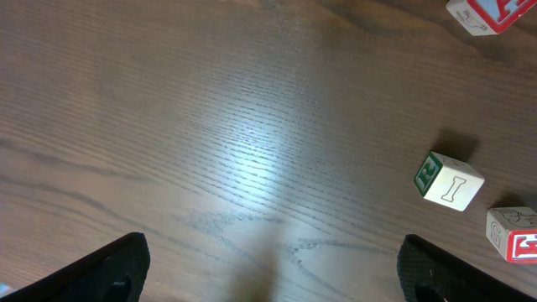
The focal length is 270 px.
(1) What left-right shift would put the TCP in line with the red-and-white block located at (485,16)?
Solution: 13 centimetres right.
(2) Which side of the fingers is the cube located at (448,181) on, and how far over?
Solution: 13 centimetres right.
(3) Along the approach vector, what's the offset from the TCP to the red-and-white block located at (485,16)?
Solution: 10 centimetres.
(4) Tell me whether the hand should shift up or down, as the wrist camera sees it, to point at the red-and-white block located at (485,16).
Solution: Up.
(5) By how much should the gripper move forward to bring its tips level with the cube located at (448,181)?
Solution: 9 centimetres.
